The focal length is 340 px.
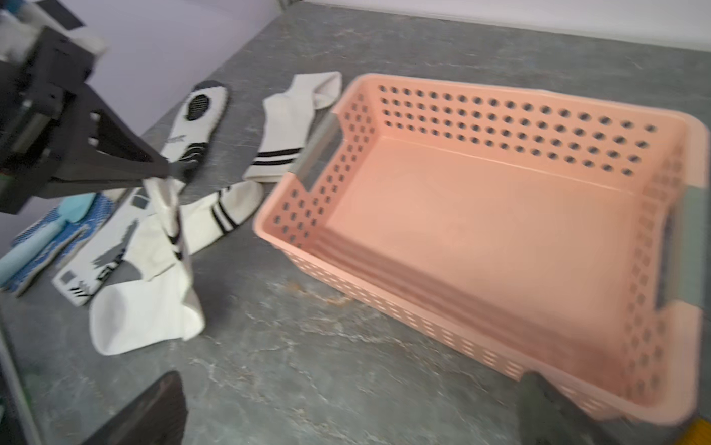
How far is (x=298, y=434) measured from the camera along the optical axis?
282mm

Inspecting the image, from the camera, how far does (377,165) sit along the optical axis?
407 millimetres

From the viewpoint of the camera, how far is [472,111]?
1.100 ft

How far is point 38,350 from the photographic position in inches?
15.44

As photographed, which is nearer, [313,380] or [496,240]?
[313,380]

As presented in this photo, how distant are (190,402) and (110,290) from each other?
181 millimetres

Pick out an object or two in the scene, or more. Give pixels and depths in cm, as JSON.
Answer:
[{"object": "pink basket", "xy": [515, 98], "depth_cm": 30.5}]

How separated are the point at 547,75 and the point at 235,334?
0.459 meters

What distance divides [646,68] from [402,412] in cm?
44.1

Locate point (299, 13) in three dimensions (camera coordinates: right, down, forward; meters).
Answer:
(-0.116, -0.405, 0.678)

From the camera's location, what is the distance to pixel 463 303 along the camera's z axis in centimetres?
30.2

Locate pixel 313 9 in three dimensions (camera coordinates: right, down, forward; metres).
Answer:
(-0.087, -0.410, 0.673)

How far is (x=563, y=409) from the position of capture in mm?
82

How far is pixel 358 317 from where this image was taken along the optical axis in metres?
0.320

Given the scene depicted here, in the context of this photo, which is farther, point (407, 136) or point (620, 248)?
point (407, 136)

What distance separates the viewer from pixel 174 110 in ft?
1.960

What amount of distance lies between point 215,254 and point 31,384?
229mm

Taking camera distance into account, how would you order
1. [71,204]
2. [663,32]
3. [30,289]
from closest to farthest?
[663,32]
[30,289]
[71,204]
